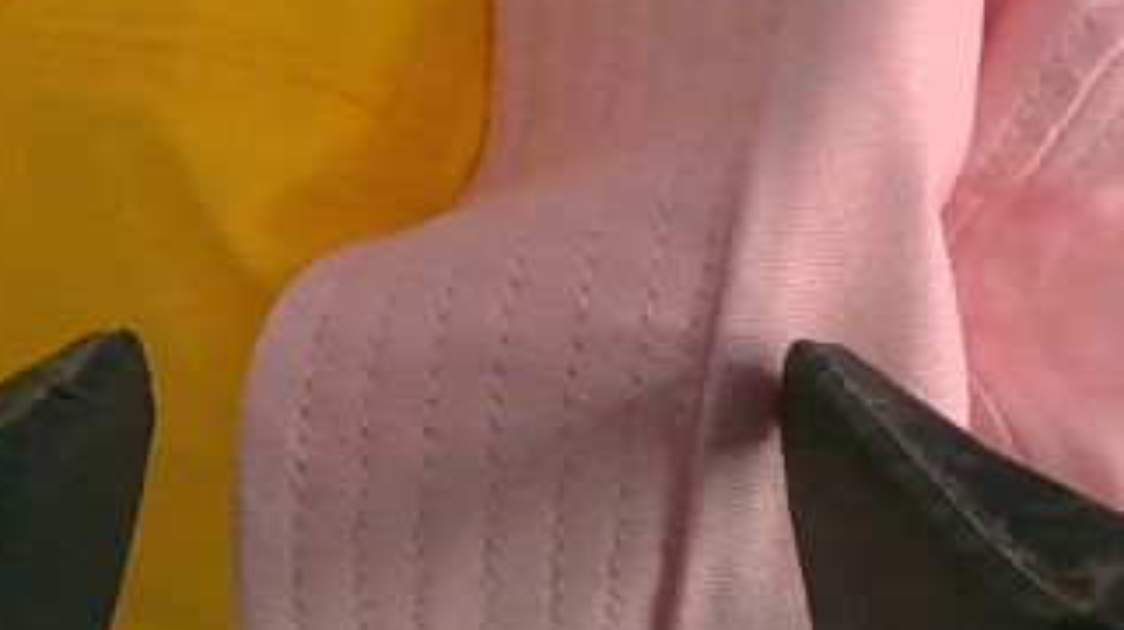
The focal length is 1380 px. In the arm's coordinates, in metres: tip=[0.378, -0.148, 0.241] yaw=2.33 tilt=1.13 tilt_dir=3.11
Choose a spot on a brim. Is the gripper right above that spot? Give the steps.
Brim: at (491, 386)
Spot straight below the gripper: (328, 342)
Offset right in the picture: about 0.007 m
Offset up in the picture: about -0.004 m
Picture right, in the arm's axes = (cos(yaw), sin(yaw)) = (cos(2.33), sin(2.33)) = (-0.688, 0.725)
Picture up, in the arm's axes = (-sin(yaw), cos(yaw)) = (-0.725, -0.688)
Move = offset right * picture right + offset up * picture up = 0.007 * (-0.688, 0.725) + (-0.004) * (-0.725, -0.688) = (-0.002, 0.008) m
Goal = tip + move = (0.378, -0.148) + (-0.002, 0.008) = (0.376, -0.140) m
Length of the move = sqrt((-0.002)^2 + 0.008^2) = 0.008 m
Lined up (within 0.02 m)? 0.008 < 0.02, so yes
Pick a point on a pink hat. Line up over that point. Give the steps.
Pink hat: at (1031, 1)
Spot straight below the gripper: (328, 342)
Offset right in the picture: about 0.058 m
Offset up in the picture: about 0.039 m
Picture right, in the arm's axes = (cos(yaw), sin(yaw)) = (cos(2.33), sin(2.33)) = (-0.688, 0.725)
Picture up, in the arm's axes = (-sin(yaw), cos(yaw)) = (-0.725, -0.688)
Move = offset right * picture right + offset up * picture up = 0.058 * (-0.688, 0.725) + 0.039 * (-0.725, -0.688) = (-0.068, 0.015) m
Goal = tip + move = (0.378, -0.148) + (-0.068, 0.015) = (0.310, -0.133) m
Length of the move = sqrt((-0.068)^2 + 0.015^2) = 0.070 m
Lined up to begin with (within 0.02 m)? 0.070 >= 0.02, so no
